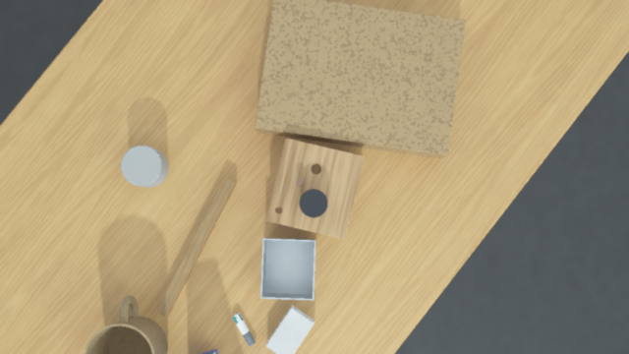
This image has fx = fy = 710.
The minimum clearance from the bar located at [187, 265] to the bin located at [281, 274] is 7 cm.
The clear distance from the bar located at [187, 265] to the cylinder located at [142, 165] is 7 cm.
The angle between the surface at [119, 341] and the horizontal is 0 degrees.
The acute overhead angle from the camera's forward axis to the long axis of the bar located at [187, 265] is 27 degrees.
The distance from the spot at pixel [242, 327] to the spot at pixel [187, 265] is 11 cm.
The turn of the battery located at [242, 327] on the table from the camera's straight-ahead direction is 30 degrees.
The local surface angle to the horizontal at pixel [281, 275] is 0 degrees.
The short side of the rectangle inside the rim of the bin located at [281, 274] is 6 cm.
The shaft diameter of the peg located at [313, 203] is 3 cm.
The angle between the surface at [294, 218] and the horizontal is 0 degrees.
